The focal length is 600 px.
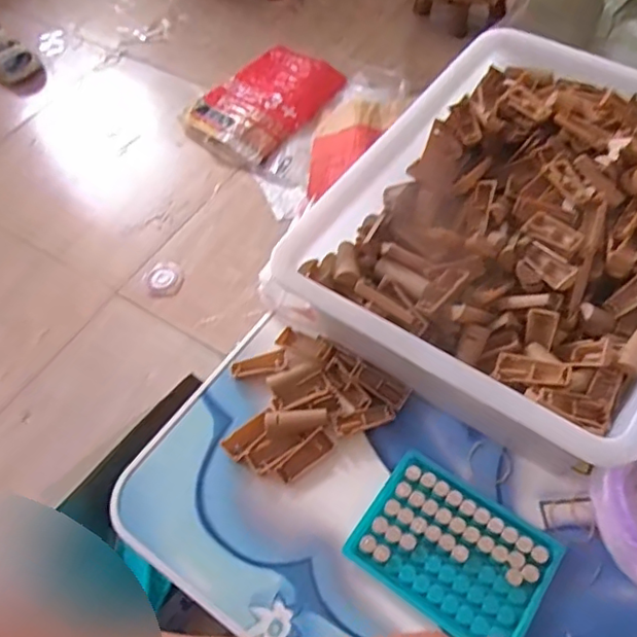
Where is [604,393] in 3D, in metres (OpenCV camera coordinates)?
(0.200, 0.053, 0.407)

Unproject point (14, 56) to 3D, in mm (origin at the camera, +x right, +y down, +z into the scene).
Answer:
(-828, -720, 1707)

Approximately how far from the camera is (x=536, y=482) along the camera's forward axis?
45.0 cm

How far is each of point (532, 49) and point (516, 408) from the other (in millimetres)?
384

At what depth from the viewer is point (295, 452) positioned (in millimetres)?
478

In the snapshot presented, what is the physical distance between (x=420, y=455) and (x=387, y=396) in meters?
0.05

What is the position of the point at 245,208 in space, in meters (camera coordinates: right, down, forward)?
(-0.161, -0.248, 1.365)

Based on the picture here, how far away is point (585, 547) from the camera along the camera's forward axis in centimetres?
42.0

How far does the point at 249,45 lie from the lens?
1.73 metres

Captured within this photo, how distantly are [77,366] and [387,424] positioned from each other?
853 millimetres

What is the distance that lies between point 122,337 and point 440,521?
0.90 metres

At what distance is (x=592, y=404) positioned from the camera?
398 mm

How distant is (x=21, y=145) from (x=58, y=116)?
119 mm

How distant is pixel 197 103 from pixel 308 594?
4.337ft

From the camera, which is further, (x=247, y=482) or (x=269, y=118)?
(x=269, y=118)

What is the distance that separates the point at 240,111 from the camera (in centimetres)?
144.5

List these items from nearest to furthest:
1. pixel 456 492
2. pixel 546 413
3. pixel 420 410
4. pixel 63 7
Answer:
pixel 546 413
pixel 456 492
pixel 420 410
pixel 63 7

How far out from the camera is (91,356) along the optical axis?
3.863 ft

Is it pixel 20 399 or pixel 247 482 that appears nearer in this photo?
pixel 247 482

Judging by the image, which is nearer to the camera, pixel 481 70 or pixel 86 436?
pixel 481 70

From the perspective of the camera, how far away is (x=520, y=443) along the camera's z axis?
467 millimetres

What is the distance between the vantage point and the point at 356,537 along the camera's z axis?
43.7 cm

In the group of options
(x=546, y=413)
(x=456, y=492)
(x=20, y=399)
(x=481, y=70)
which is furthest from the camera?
(x=20, y=399)
